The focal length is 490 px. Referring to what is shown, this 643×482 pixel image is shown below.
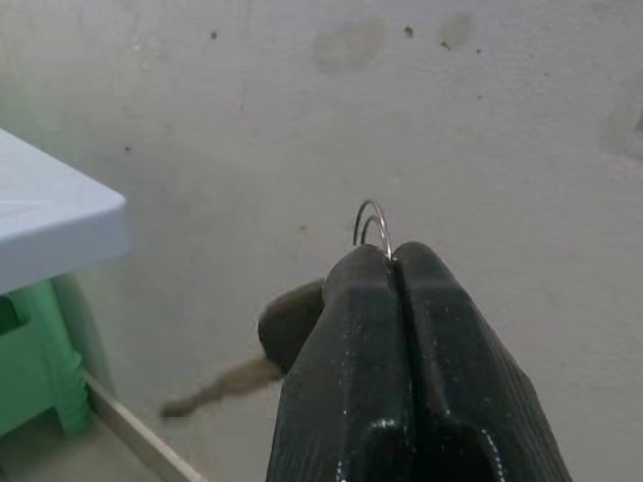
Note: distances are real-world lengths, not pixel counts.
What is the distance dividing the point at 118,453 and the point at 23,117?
675 mm

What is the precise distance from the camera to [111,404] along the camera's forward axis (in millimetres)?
972

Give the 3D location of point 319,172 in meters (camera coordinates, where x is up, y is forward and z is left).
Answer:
(0.066, 0.468, 0.002)

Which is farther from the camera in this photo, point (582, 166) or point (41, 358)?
point (41, 358)

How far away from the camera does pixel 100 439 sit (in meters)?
1.033

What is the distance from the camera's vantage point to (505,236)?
1.171 feet

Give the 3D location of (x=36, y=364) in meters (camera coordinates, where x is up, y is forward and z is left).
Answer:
(-0.233, 0.942, 0.534)

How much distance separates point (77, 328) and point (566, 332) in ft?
3.064

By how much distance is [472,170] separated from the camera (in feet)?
1.182

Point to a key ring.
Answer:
(369, 219)

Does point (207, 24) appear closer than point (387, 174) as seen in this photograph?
No

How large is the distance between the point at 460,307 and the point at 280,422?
3.0 centimetres

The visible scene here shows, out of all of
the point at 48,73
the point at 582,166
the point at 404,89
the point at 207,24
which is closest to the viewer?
the point at 582,166

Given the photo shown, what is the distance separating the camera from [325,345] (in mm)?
65

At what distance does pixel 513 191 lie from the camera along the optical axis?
1.128 ft

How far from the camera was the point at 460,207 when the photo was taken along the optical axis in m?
0.374

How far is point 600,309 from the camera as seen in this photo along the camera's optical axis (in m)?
0.327

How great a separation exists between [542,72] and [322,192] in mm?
225
